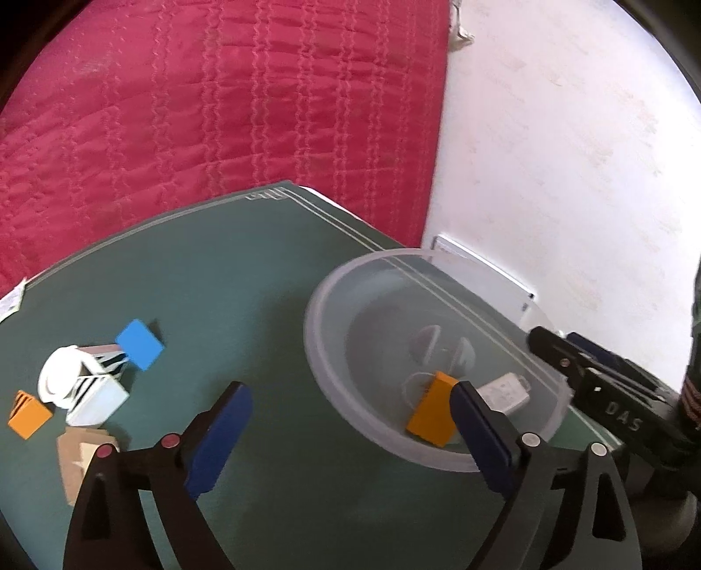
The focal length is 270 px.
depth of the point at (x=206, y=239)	336 mm
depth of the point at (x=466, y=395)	92 mm
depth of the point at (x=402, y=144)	653 mm
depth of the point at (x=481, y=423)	77 mm
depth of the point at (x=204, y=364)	190 mm
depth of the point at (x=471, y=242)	821 mm
